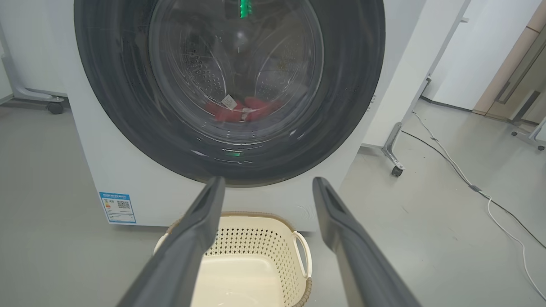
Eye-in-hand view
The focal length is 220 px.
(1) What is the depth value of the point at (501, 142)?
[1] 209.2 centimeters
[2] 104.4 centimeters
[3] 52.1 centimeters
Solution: 1
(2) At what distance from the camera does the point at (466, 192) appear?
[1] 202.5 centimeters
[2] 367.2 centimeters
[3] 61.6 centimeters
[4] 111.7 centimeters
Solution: 4
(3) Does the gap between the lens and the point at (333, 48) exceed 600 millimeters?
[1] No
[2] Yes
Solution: 1
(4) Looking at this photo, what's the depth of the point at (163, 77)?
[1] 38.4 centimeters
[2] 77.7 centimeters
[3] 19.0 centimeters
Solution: 1
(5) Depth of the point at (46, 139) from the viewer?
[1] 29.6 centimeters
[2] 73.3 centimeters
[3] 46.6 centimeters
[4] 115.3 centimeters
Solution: 2
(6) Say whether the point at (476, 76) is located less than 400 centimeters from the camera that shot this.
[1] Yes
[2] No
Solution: 1
